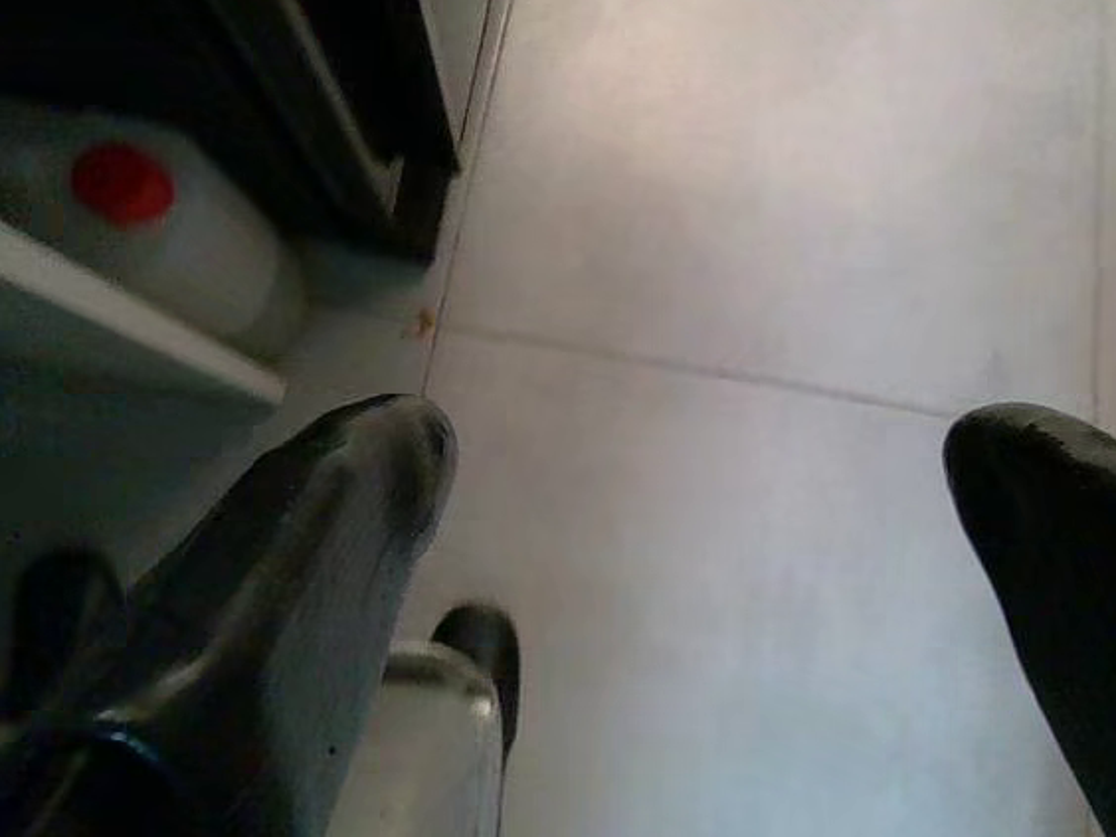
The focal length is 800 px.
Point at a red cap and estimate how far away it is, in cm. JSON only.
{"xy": [149, 214], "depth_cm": 44.2}
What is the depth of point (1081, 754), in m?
0.077
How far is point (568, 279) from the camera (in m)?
0.660
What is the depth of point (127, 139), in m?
0.436
